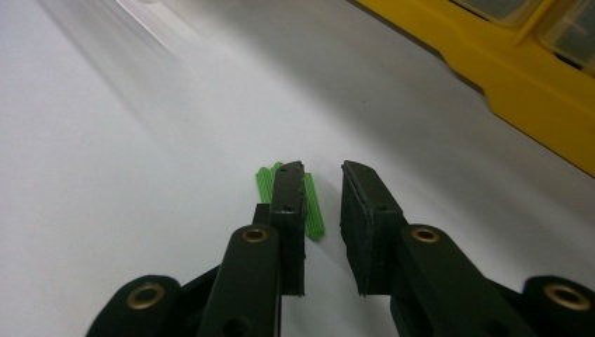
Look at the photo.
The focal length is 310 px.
How far from the camera would you say pixel column 486, row 232 is? Answer: ~0.11m
Please tell me the depth of pixel column 34, row 298 as seen from the camera. Answer: ~0.11m
Say the depth of pixel column 190, row 222. Answer: ~0.12m
What distance separates pixel column 383, row 114 from the camera? Answer: ~0.13m
Pixel column 313, row 240 — depth? Answer: ~0.11m
Depth of pixel column 309, row 232 from the viewer? Answer: ~0.11m
